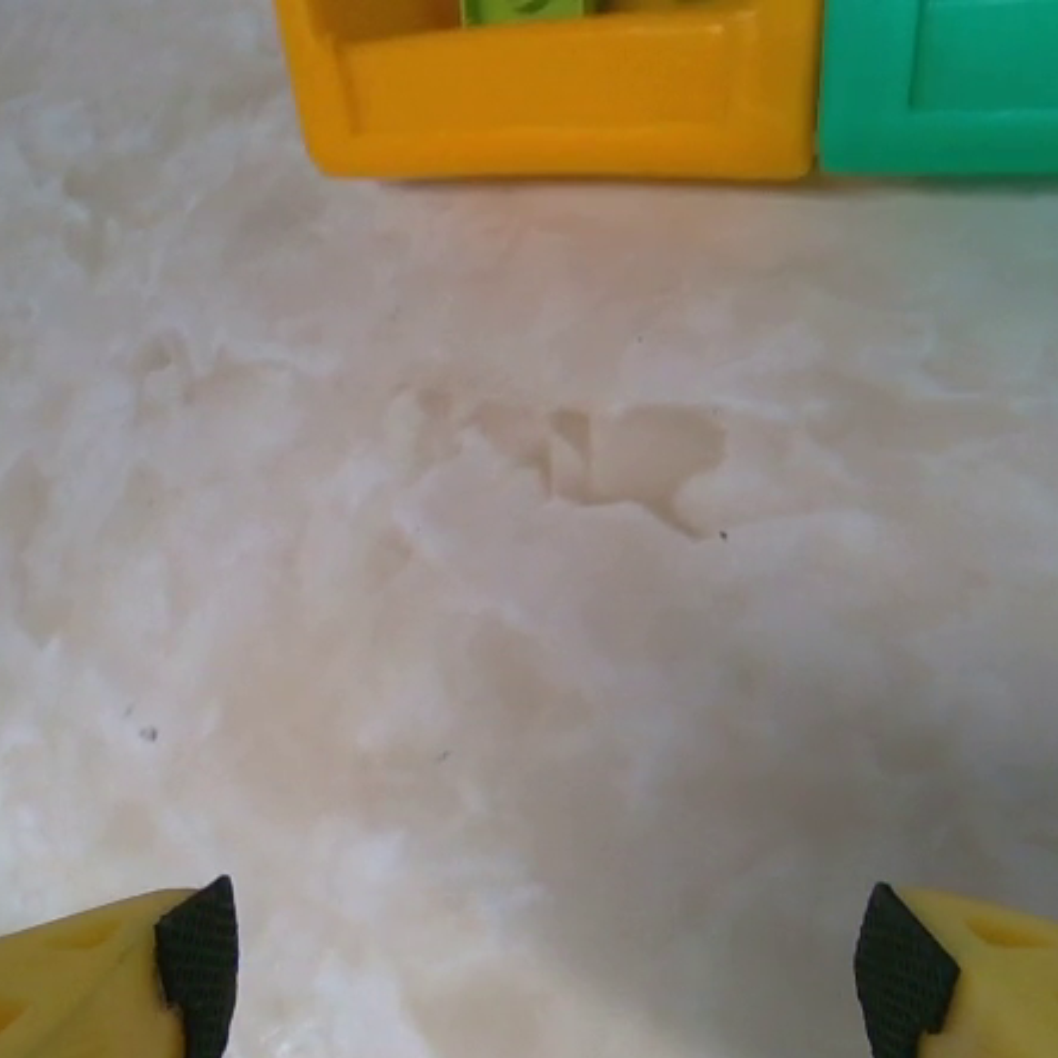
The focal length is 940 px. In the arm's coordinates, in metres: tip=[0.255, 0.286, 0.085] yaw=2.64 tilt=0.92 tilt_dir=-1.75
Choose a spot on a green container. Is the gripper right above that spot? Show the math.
Green container: at (937, 84)
Spot straight below the gripper: (712, 953)
Error right in the picture ≈ 0.057 m
Error up in the picture ≈ 0.131 m
Picture right, in the arm's axes = (cos(yaw), sin(yaw)) = (cos(2.64), sin(2.64)) = (-0.877, 0.481)
Picture up, in the arm's axes = (-sin(yaw), cos(yaw)) = (-0.481, -0.877)
Move = error right * picture right + error up * picture up = 0.057 * (-0.877, 0.481) + 0.131 * (-0.481, -0.877) = (-0.113, -0.087) m
New position = tip + move = (0.255, 0.286) + (-0.113, -0.087) = (0.142, 0.199) m
Distance to move = sqrt((-0.113)^2 + (-0.087)^2) = 0.143 m
Lined up (within 0.02 m)? 0.143 >= 0.02, so no
